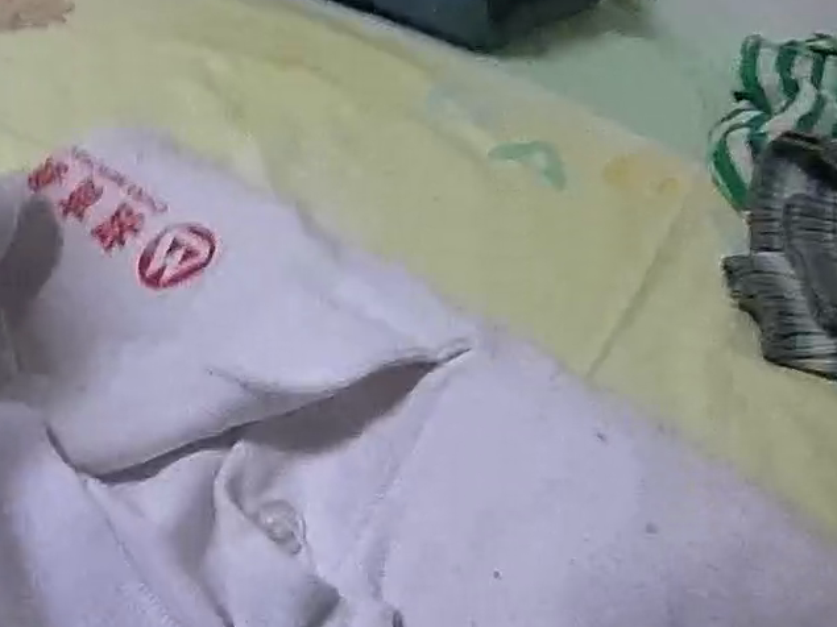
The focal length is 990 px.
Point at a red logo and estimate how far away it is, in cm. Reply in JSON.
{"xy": [181, 252], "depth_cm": 23.1}
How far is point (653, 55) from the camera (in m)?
0.497
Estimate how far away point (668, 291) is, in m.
0.327
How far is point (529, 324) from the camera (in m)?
0.300
